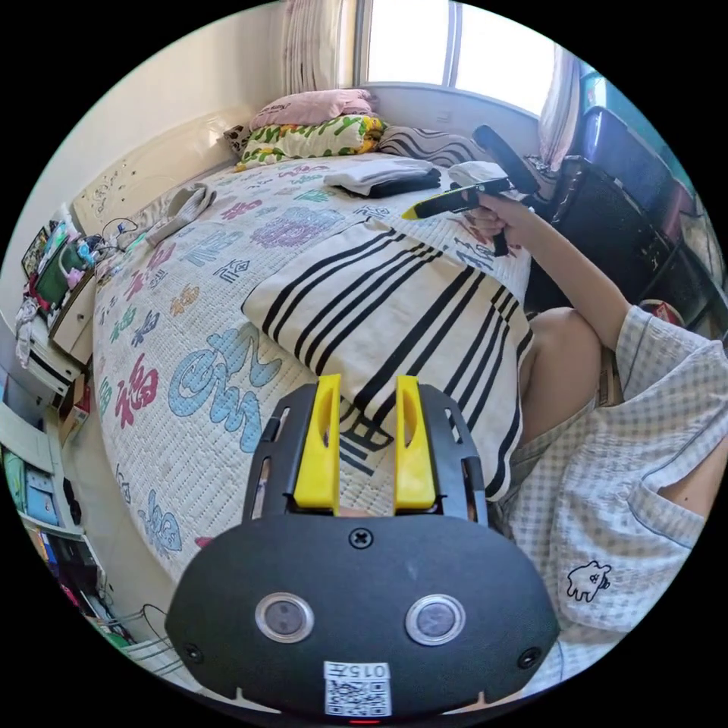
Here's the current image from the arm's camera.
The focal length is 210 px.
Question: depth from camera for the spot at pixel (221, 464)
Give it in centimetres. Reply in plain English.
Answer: In camera coordinates, the spot at pixel (221, 464) has a depth of 18.2 centimeters.

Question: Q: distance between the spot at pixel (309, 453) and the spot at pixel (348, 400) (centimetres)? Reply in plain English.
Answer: Measured in 3D, the distance from the spot at pixel (309, 453) to the spot at pixel (348, 400) is 12.9 centimeters.

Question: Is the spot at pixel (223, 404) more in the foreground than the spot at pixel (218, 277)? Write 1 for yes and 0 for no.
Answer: 1

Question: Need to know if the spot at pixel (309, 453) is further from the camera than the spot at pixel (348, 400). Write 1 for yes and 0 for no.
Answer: 0

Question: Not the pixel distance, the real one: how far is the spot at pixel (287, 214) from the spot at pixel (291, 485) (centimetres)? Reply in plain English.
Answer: The straight-line distance between the spot at pixel (287, 214) and the spot at pixel (291, 485) is 56.4 centimeters.

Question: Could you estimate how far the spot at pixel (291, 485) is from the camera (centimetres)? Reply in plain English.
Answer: Looking through the camera, the spot at pixel (291, 485) is about 6.3 centimeters away.

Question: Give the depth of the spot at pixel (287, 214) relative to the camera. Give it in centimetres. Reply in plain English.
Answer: Measured from the camera, the spot at pixel (287, 214) is 40.6 centimeters away.

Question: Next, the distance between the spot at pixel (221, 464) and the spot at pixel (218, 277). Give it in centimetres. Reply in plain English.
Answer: As the crow flies, the spot at pixel (221, 464) to the spot at pixel (218, 277) is 31.4 centimeters.

